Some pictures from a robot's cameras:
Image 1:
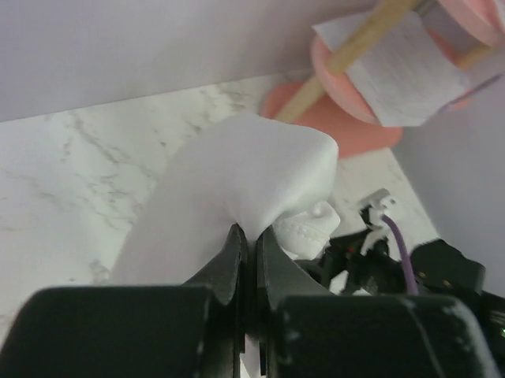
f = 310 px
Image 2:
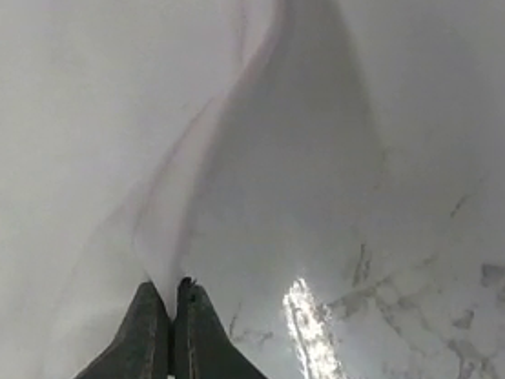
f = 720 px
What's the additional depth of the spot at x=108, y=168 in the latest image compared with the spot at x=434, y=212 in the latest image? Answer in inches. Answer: ~1.2 inches
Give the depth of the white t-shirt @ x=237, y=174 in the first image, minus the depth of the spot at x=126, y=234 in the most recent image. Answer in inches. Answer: -1.9 inches
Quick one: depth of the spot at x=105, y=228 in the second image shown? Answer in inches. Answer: ~7.7 inches
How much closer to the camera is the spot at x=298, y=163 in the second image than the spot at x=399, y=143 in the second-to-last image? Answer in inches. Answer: 24.7 inches
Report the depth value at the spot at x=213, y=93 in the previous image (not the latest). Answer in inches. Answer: ~22.3 inches
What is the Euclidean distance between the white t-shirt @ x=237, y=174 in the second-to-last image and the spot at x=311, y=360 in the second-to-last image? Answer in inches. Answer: ~4.6 inches
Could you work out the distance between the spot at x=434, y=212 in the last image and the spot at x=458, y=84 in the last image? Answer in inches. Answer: ~1.1 inches
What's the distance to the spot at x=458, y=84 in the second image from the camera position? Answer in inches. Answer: ~6.1 inches
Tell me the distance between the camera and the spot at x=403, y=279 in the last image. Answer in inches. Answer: ~6.5 inches
